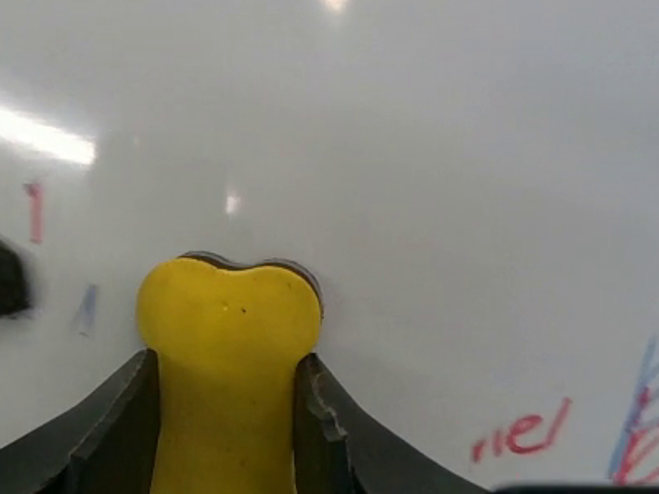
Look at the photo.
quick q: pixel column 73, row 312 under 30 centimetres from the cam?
Yes.

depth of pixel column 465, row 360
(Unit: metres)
Its depth is about 0.169 metres.

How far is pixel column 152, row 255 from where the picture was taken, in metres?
It's about 0.153 metres away.

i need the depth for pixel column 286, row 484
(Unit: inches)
I'd say 5.6 inches.

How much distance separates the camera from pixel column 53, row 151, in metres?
About 0.144 metres.

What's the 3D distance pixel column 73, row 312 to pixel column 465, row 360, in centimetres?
approx 10.0 centimetres

